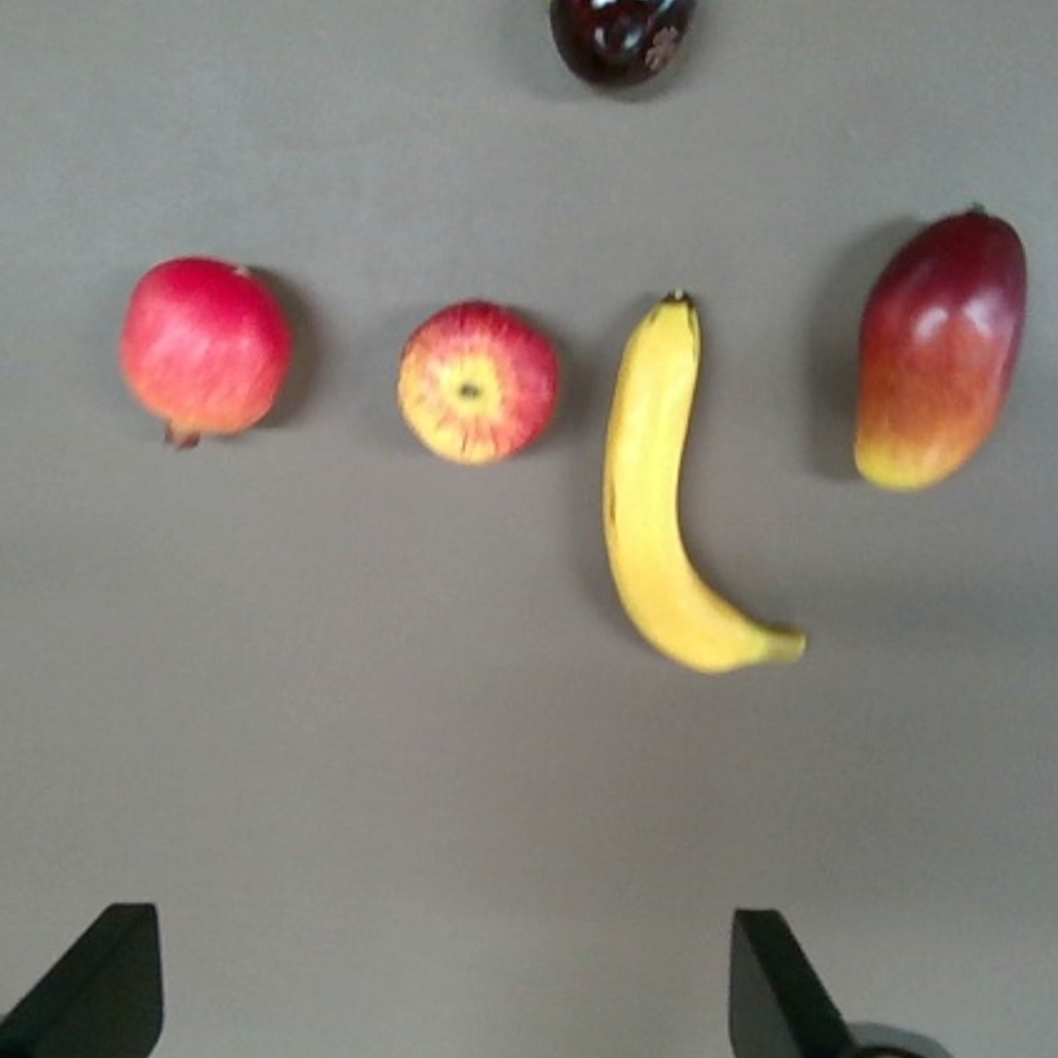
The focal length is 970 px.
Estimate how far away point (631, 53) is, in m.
0.40
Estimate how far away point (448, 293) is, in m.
0.47
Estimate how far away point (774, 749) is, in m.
0.53
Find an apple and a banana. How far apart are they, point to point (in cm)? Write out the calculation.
Apple: at (478, 381), depth ≈ 42.1 cm
Banana: at (661, 521), depth ≈ 46.1 cm
Difference in the image plane ≈ 10.3 cm
Depth difference = 46.1 - 42.1 = 4.0 cm
Total distance = √(difference in the image plane² + depth difference²) = √(10.3² + 4.0²) = 11.0 cm
